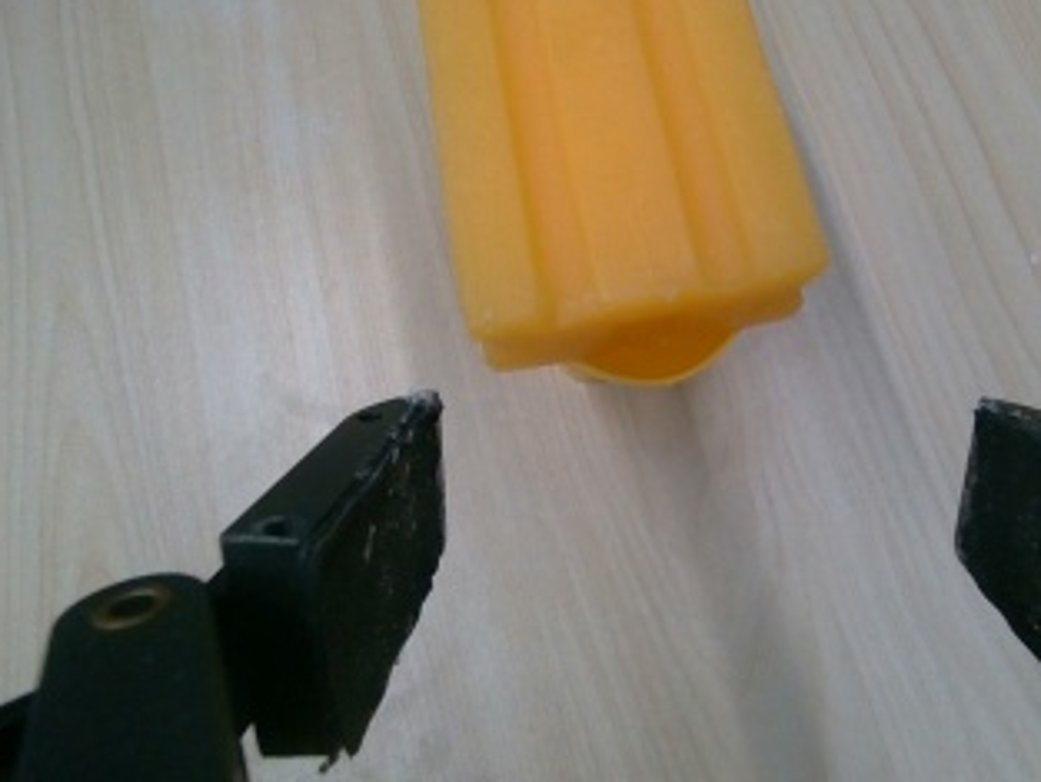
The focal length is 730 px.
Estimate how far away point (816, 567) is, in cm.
20.9
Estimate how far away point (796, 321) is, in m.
0.227
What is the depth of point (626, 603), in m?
0.206
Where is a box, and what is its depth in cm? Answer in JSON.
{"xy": [620, 168], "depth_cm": 14.3}
